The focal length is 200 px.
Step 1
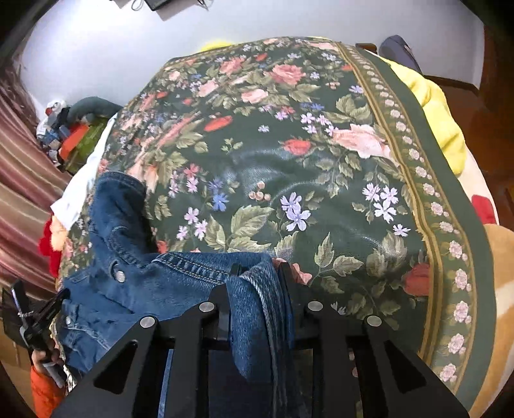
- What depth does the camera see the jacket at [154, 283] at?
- 5.3in
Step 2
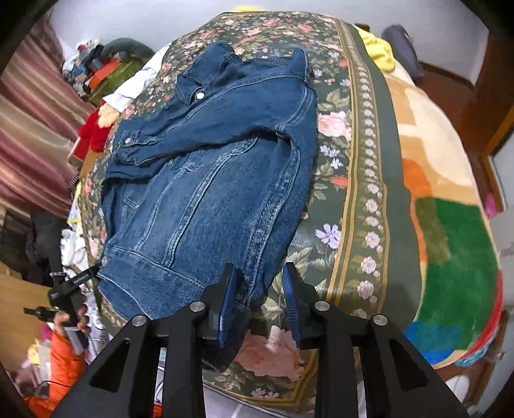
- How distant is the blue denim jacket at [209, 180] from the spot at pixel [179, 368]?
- 6.1in
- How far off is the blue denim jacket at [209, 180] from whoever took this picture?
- 6.8in
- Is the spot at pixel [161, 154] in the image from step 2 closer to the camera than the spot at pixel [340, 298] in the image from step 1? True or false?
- false
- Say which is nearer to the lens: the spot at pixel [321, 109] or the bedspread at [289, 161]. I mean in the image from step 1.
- the bedspread at [289, 161]
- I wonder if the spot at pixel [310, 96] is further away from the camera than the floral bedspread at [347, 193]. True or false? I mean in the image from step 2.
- true
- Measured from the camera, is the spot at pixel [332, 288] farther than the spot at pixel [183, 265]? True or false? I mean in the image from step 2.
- false
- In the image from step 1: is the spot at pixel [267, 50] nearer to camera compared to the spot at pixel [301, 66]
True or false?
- false
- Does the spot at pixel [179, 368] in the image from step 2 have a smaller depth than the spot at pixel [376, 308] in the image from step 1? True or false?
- true
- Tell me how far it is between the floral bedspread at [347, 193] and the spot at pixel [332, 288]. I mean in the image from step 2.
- 3.0in
